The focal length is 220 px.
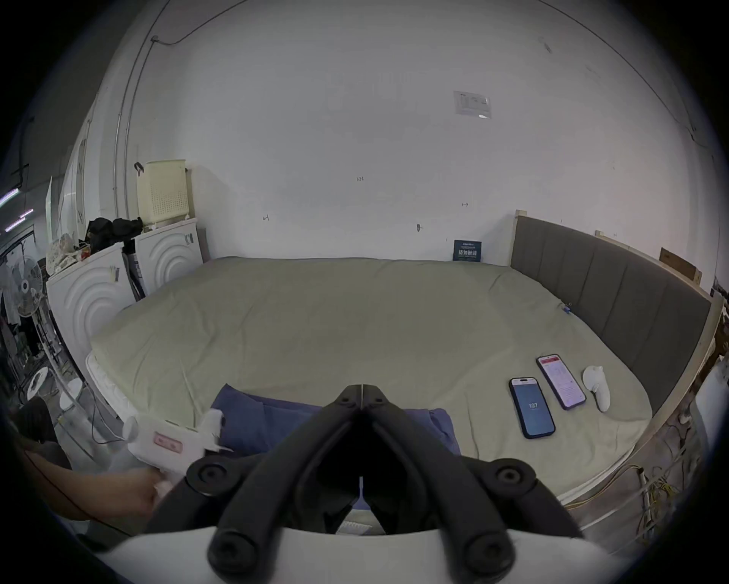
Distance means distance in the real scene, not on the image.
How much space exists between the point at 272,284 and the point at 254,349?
1.444 ft

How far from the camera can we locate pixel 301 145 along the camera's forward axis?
1.069 meters

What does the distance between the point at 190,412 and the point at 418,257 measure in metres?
1.268

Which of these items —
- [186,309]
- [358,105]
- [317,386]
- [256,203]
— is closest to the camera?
[317,386]

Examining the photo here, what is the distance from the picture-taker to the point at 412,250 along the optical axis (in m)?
1.256

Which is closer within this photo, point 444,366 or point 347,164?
point 444,366

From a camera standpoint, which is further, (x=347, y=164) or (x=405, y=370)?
(x=347, y=164)

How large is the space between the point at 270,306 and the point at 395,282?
0.492m

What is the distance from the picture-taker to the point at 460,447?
10.49 inches

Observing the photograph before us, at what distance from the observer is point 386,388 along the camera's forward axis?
0.394 m

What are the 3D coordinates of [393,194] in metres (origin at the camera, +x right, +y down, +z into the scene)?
(0.166, -0.557, 1.138)

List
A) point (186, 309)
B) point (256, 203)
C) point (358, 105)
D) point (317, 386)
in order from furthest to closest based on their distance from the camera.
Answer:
point (256, 203), point (358, 105), point (186, 309), point (317, 386)

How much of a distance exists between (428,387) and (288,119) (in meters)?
1.517

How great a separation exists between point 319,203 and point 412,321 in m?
0.955

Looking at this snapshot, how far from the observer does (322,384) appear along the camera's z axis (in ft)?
1.325

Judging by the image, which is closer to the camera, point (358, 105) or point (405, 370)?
point (405, 370)

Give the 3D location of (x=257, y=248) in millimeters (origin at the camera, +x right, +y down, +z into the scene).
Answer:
(-758, -310, 1384)

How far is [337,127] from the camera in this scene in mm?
1007

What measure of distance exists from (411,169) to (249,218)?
1098mm

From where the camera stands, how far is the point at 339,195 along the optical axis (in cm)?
118.0

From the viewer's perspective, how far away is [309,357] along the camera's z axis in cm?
47.5

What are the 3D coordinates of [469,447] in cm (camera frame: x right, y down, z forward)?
(16.9, 25.1, 26.3)

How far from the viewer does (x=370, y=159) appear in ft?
3.515
